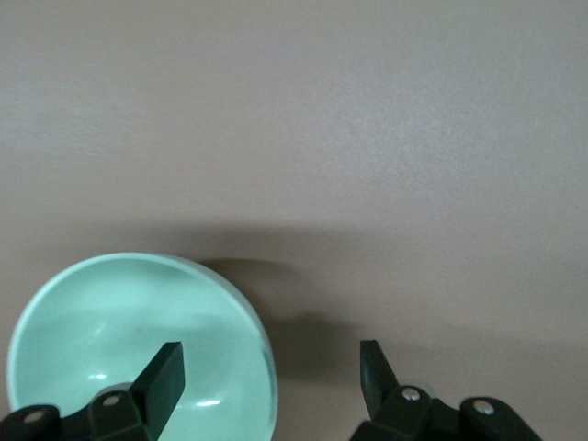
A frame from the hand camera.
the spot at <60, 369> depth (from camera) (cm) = 20
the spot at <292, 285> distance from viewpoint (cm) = 21
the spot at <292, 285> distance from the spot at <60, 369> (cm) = 14
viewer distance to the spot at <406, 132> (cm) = 20
